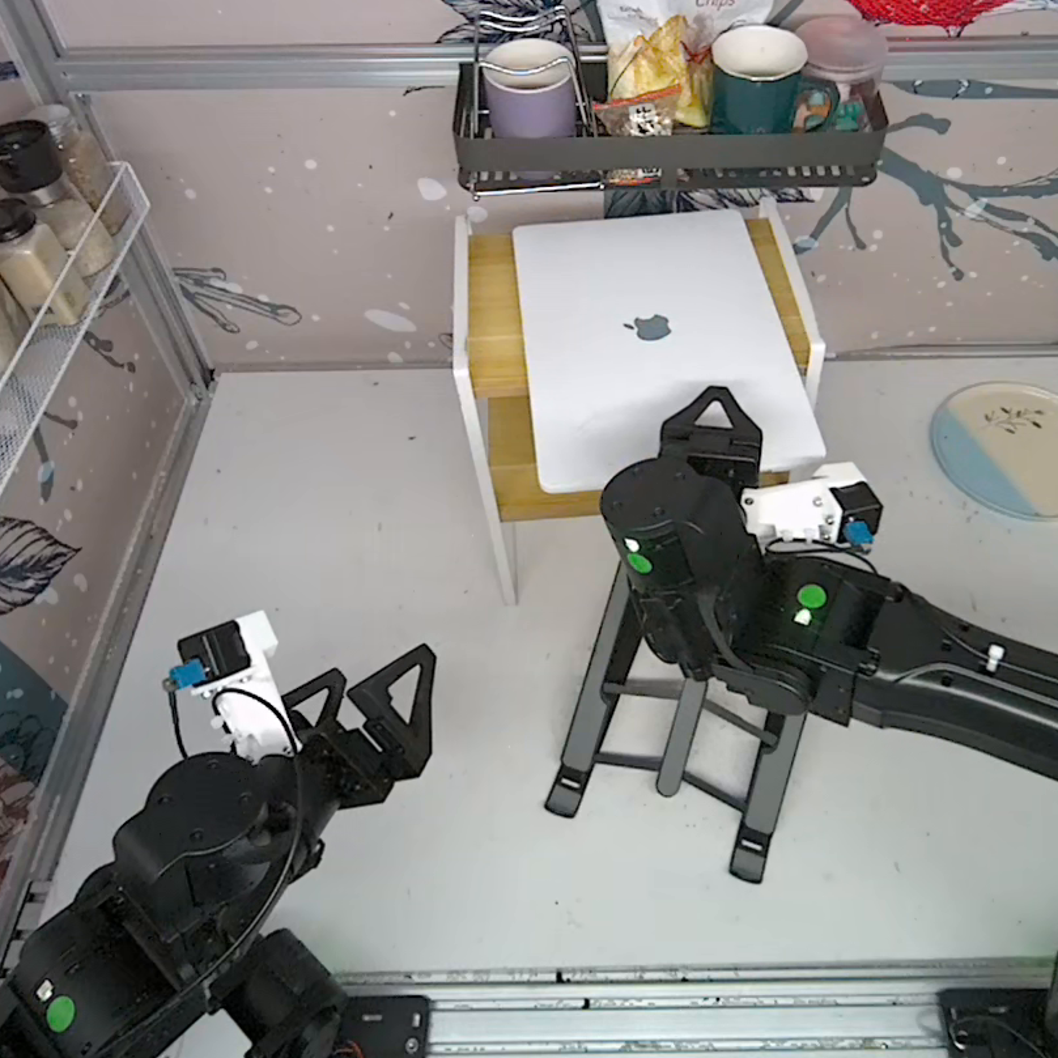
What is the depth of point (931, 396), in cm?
119.4
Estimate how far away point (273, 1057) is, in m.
0.630
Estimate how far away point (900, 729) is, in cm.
50.3
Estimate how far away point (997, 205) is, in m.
1.148
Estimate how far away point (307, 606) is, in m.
1.010
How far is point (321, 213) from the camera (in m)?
1.120
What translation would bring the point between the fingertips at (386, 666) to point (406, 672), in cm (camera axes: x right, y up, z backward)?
2.6, 0.9, 5.6
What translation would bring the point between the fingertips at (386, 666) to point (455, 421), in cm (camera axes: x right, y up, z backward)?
3.5, 17.6, -9.2
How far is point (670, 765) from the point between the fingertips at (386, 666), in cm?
31.3
